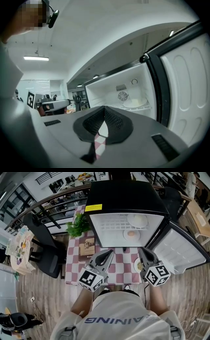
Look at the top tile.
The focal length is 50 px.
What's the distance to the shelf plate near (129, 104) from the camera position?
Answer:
28.5 cm
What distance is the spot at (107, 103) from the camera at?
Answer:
48.1 cm
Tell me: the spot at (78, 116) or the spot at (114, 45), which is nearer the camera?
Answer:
The spot at (78, 116)
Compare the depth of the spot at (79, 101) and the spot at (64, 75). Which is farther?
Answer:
The spot at (64, 75)
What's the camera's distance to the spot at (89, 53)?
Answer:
148.3 cm
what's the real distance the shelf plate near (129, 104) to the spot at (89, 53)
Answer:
177.2 cm
